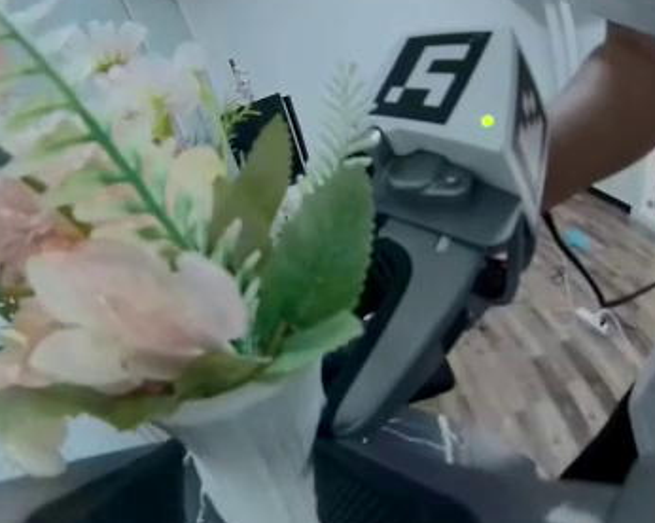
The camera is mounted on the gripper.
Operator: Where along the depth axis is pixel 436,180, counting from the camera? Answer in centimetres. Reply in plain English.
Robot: Pixel 436,180 has a depth from the camera of 13.4cm.
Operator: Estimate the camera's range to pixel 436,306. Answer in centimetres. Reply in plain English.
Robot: From the viewpoint of this photo, pixel 436,306 is 12.4cm away.
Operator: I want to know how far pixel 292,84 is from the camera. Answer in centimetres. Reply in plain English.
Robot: The estimated depth of pixel 292,84 from the camera is 219.5cm.
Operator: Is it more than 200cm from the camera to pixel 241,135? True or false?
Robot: False
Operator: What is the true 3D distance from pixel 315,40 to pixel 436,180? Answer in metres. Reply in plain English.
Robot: Going straight from pixel 315,40 to pixel 436,180 covers 2.651m.
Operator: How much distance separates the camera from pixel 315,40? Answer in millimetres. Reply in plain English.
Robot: The estimated depth of pixel 315,40 from the camera is 2116mm.
